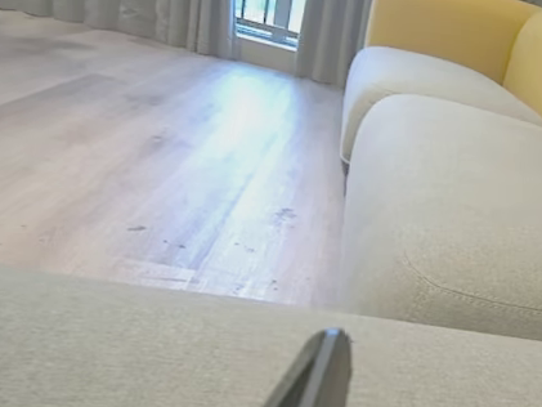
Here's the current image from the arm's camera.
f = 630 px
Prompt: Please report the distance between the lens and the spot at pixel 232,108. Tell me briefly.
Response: The depth is 9 ft.

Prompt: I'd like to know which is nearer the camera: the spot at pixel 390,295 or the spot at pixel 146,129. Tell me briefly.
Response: That would be the spot at pixel 390,295.

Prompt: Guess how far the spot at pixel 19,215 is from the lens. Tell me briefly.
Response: Close to 5 ft.

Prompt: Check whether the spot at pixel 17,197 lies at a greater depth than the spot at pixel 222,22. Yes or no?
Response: No

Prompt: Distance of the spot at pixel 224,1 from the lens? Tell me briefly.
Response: The camera is 12 ft from the spot at pixel 224,1.

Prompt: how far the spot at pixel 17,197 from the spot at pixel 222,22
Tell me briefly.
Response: About 8 ft apart.

